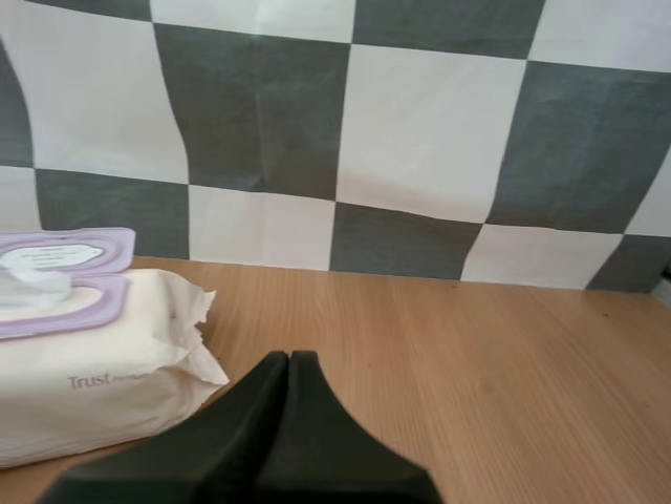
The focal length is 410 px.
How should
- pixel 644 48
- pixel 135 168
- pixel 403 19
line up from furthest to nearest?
pixel 135 168 → pixel 644 48 → pixel 403 19

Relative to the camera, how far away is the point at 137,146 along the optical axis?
1.308 ft

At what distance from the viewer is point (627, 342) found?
404 mm

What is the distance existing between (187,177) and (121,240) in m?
0.11

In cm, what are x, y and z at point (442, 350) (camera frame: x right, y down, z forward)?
(9.4, 8.4, 36.3)

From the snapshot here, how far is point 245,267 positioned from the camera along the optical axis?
0.45 m

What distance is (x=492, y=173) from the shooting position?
1.298 ft

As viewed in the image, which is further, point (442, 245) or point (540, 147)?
point (442, 245)

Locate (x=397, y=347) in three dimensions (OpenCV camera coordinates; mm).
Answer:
(53, 81, 361)

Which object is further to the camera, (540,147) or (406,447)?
(540,147)

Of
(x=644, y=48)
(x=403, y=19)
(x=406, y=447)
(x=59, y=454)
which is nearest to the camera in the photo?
(x=59, y=454)

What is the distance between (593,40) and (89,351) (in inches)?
17.25

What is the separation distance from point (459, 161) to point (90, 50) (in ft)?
1.11

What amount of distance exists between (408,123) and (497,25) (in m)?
0.10

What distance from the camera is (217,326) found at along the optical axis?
358 mm

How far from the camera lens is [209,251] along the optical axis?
44.8cm

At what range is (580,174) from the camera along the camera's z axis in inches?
15.69

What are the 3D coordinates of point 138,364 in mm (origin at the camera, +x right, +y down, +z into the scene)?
(-110, 60, 223)

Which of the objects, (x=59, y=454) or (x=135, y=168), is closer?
(x=59, y=454)

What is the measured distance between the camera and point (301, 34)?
321 mm

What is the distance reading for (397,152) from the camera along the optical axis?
38.3cm

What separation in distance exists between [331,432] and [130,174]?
421 millimetres

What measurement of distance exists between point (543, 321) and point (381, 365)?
0.646 feet
